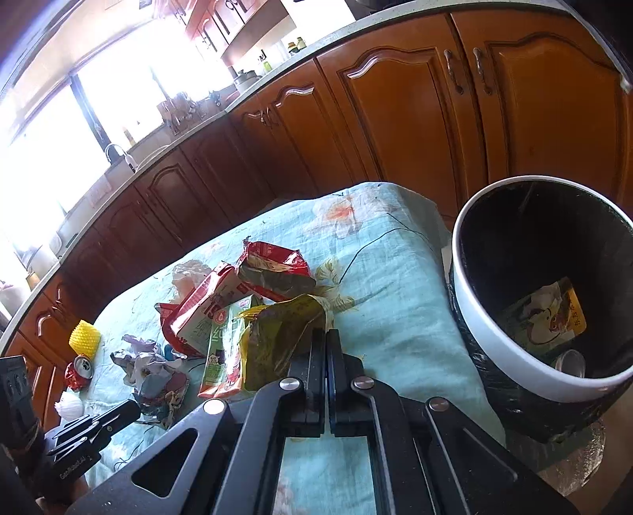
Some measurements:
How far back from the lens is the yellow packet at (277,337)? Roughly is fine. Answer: Looks like 0.13 m.
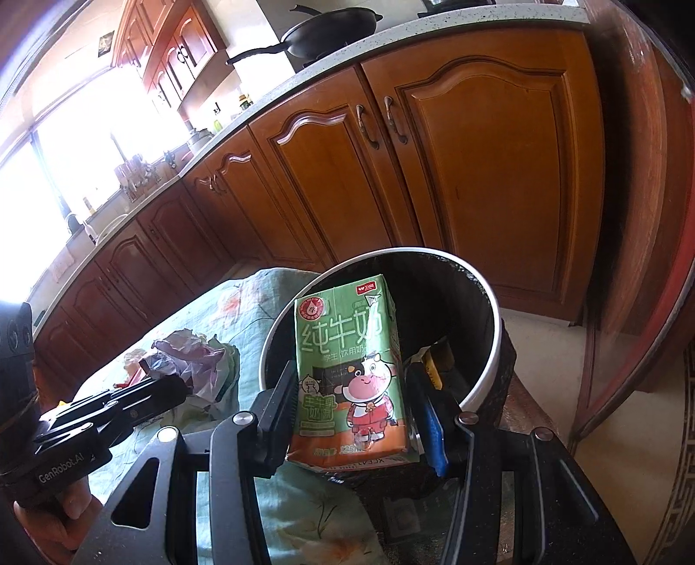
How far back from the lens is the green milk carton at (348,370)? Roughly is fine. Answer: Looks like 0.10 m.
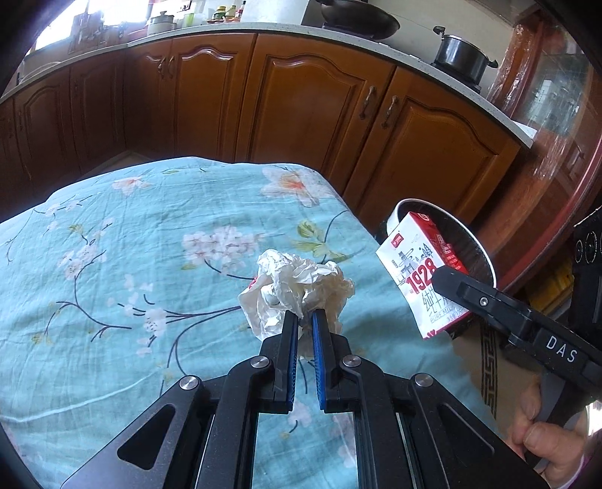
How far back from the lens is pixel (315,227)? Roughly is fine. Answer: Looks like 0.27 m.
